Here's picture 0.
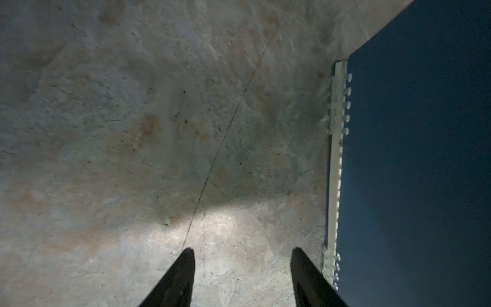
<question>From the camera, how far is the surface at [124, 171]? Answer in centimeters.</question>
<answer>It's 11.1 centimetres away.</answer>
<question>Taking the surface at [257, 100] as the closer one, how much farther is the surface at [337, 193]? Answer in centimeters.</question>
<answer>2.7 centimetres, approximately.</answer>
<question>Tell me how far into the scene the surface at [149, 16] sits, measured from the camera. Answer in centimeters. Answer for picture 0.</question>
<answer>Close to 10.4 centimetres.</answer>
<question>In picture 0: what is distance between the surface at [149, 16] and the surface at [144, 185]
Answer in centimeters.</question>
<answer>About 9.9 centimetres, straight-line.</answer>
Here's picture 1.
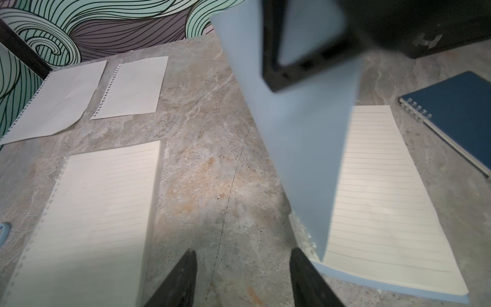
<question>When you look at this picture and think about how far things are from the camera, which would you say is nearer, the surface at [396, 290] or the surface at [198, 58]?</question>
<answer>It looks like the surface at [396, 290] is nearer.</answer>
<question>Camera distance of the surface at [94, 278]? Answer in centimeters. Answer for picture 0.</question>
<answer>Depth: 11.5 centimetres.</answer>
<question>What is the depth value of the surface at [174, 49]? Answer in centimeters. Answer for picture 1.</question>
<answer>Looks like 49.8 centimetres.</answer>
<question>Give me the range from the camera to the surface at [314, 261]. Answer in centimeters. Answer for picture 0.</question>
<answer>I'd say 16.6 centimetres.</answer>
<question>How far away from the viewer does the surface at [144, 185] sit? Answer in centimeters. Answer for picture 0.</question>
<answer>Estimated at 11.6 centimetres.</answer>
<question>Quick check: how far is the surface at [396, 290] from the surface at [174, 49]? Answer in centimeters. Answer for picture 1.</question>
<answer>It comes to 63.9 centimetres.</answer>
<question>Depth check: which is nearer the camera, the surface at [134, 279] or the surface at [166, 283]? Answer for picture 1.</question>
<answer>The surface at [166, 283] is closest.</answer>
